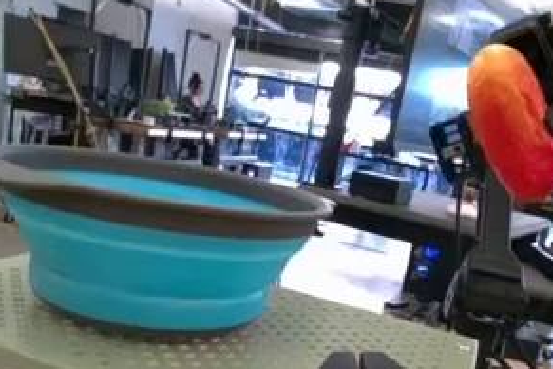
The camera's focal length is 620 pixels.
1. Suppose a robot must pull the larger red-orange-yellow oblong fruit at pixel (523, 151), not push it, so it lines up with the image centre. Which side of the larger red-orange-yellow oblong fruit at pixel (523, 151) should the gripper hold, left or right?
Left
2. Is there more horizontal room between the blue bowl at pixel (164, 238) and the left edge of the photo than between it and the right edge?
No
